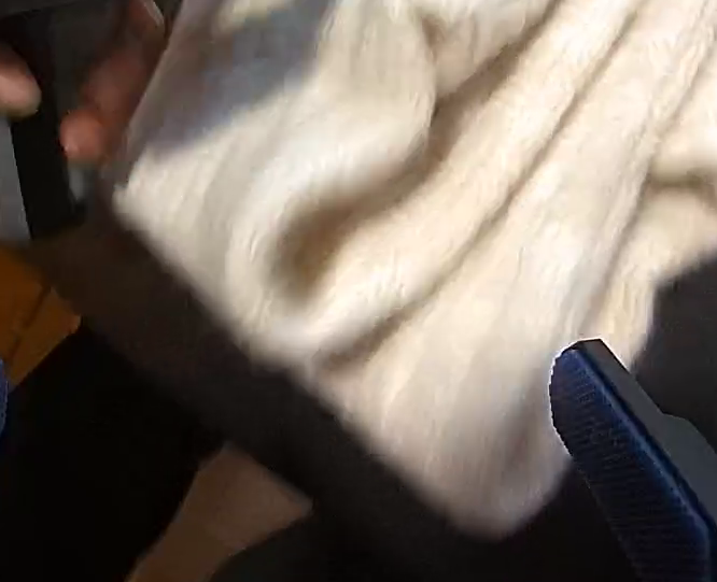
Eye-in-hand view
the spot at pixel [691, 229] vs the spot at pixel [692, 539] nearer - The spot at pixel [692, 539]
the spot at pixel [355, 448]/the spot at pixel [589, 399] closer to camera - The spot at pixel [589, 399]
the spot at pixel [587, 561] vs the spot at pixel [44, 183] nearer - The spot at pixel [587, 561]
